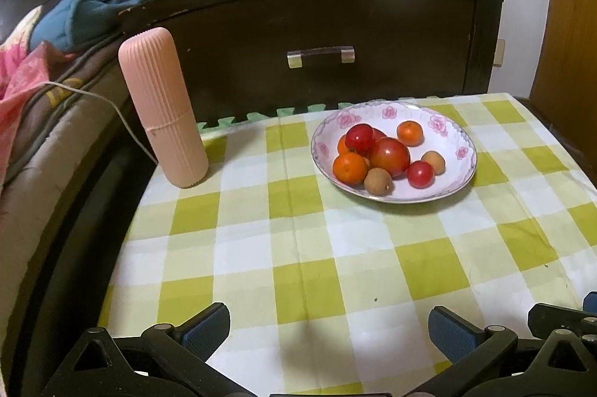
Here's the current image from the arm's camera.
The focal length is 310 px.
is the orange fruit seen at column 349, row 167 thinner than 81 millimeters across
Yes or no? yes
How far away from the viewer does the tall pink ribbed cylinder sit, in millimetres? Just the number. 212
Please compare the white floral plate and the orange fruit seen at column 349, row 167 and say which is nearer to the camera. orange fruit
